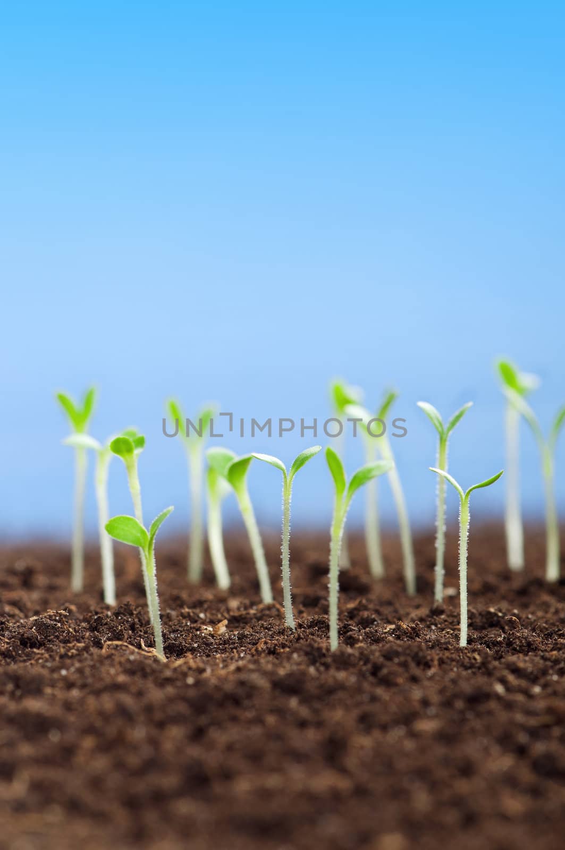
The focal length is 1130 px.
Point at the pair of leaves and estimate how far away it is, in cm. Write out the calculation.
Location: (471, 489)
Edge pixels: (431, 471), (497, 480)
Span in the image = sqrt((497 - 431)^2 + (480 - 471)^2) = 67 px
Physical span: about 1.3 cm
Depth = focal length * physical span / span in the image = 1130 * 1.3 / 67 = 21.9 cm
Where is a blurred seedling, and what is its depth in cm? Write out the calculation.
Location: (441, 466)
Edge pixels: (438, 411), (438, 602)
Span in the image = 602 - 411 = 191 px
Physical span: about 4.1 cm
Depth = focal length * physical span / span in the image = 1130 * 4.1 / 191 = 24.3 cm
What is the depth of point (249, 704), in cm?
19.4
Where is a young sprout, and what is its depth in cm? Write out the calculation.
Location: (513, 460)
Edge pixels: (513, 365), (513, 569)
Span in the image = 569 - 365 = 204 px
Physical span: about 5.4 cm
Depth = focal length * physical span / span in the image = 1130 * 5.4 / 204 = 29.9 cm
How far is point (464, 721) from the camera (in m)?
0.192
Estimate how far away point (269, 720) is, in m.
0.189
